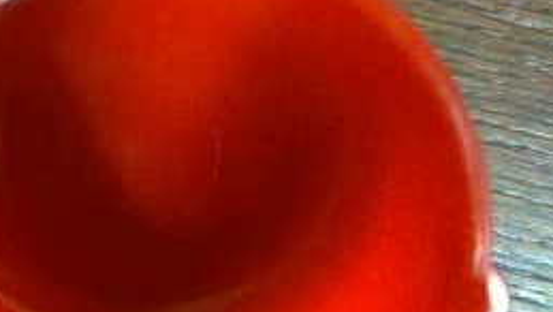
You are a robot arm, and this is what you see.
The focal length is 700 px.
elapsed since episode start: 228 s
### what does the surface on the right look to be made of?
Wood, or a wood-look finish

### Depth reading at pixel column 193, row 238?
81 mm

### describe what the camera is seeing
A close, blurry view into a red, round, hollow object resting on a greyish wood-grain surface.

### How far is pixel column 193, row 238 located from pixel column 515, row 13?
43 mm

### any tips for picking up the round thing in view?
Grip it gently by the rim

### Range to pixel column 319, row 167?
78 mm

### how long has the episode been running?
228 s

